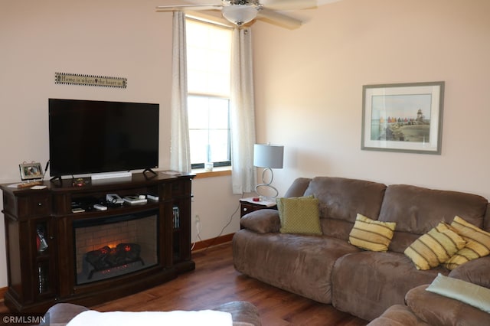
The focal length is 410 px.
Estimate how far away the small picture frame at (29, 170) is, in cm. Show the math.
Edge pixels: (19, 171), (43, 171)
Actual size: about 19.5 cm
Size in pixels = 43 - 19 = 24 px
Depth = focal length * actual size / size in pixels = 410 * 19.5 / 24 = 333.1 cm
